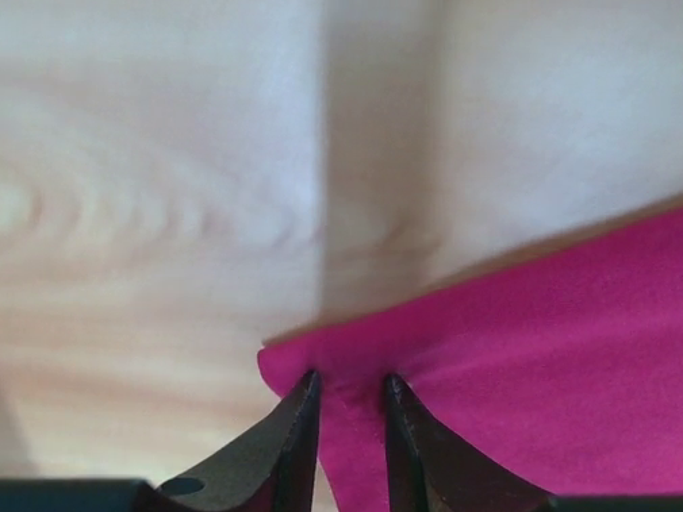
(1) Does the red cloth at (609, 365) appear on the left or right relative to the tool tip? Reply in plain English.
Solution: Relative to my fingers, the red cloth at (609, 365) is on my right.
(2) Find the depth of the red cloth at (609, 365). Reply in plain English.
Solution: The depth of the red cloth at (609, 365) is 0.130 m.
